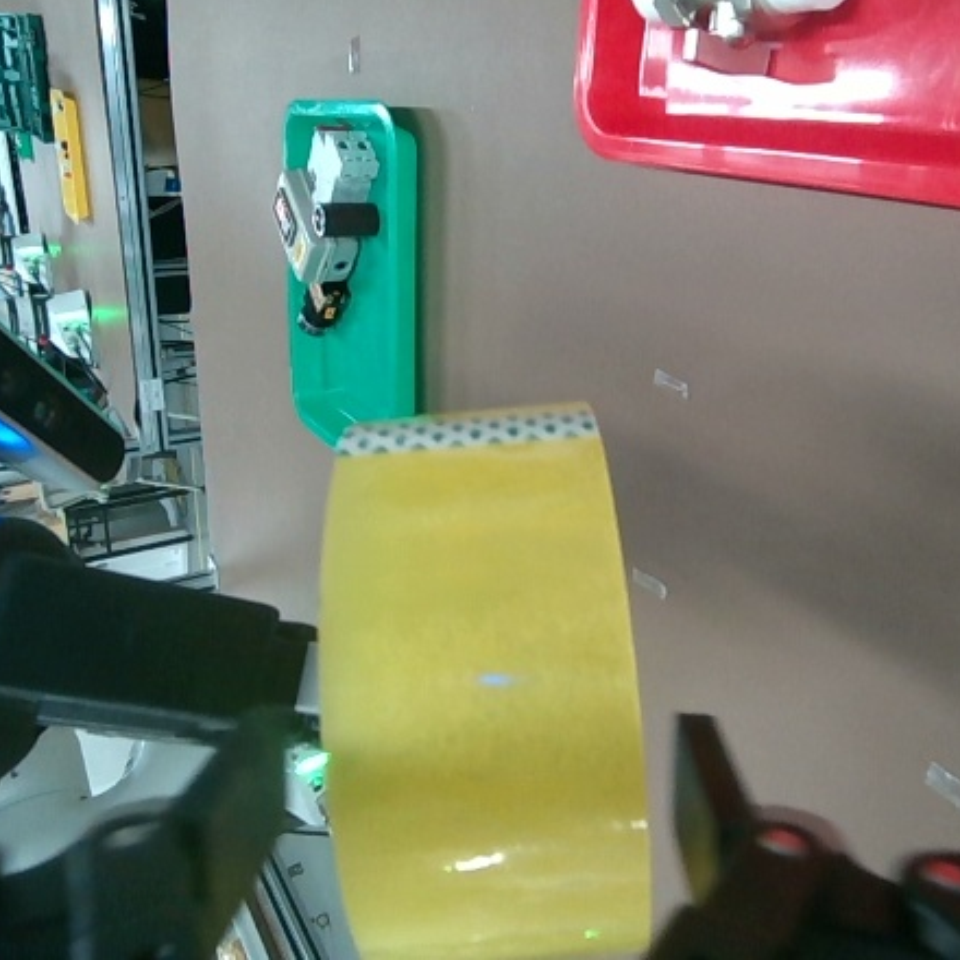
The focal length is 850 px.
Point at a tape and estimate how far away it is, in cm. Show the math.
Position in the image: (478, 657)
Edge pixels: (321, 701), (636, 677)
Span in pixels = √((636 − 321)² + (701 − 677)²) = 316 px
Real span ≈ 5.4 cm
Depth = focal length × real span / span in pixels = 850 × 5.4 / 316 = 14.5 cm
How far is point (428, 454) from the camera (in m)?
0.17
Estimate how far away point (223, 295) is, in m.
1.25
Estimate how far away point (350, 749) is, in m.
0.14
